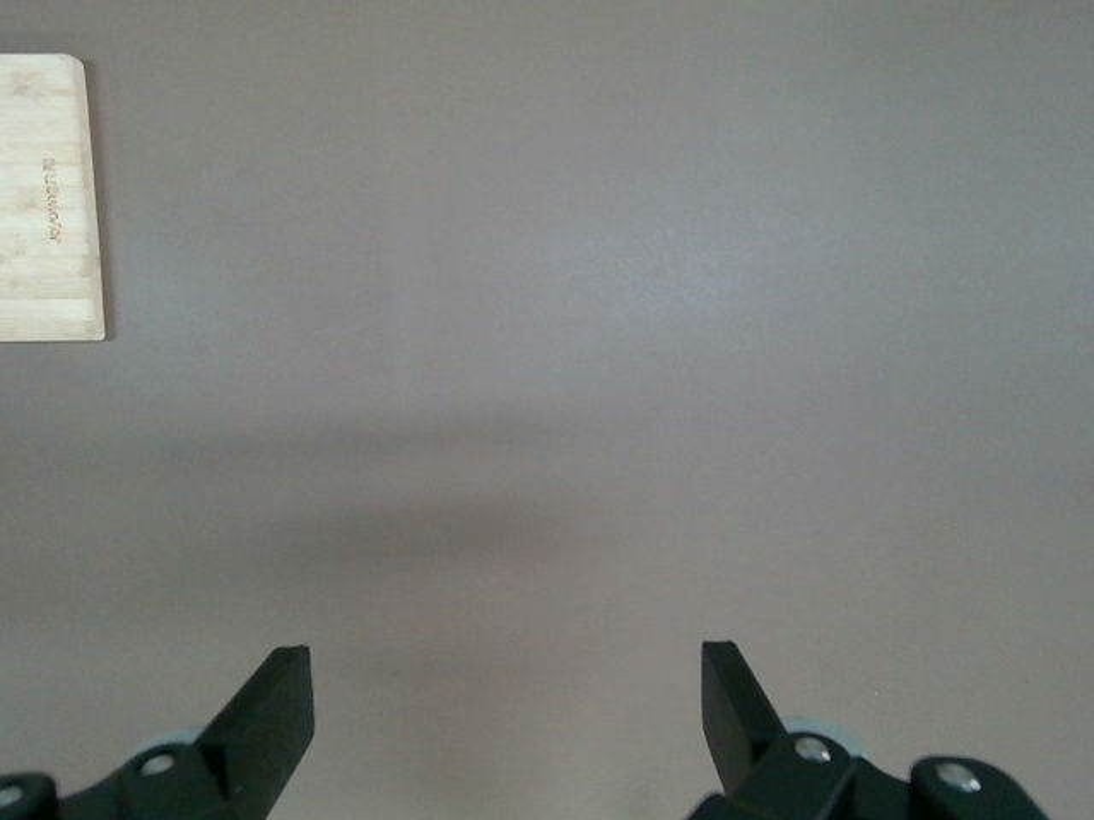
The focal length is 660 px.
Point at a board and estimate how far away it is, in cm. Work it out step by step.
Location: (52, 269)
Edges: (52, 55), (52, 340)
Size in pixels = 340 - 55 = 285 px
True size ≈ 24.2 cm
Distance = focal length × true size / size in pixels = 660 × 24.2 / 285 = 56.0 cm
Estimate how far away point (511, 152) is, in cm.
56.9
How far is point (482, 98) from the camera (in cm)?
56.5
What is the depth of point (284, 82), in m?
0.567
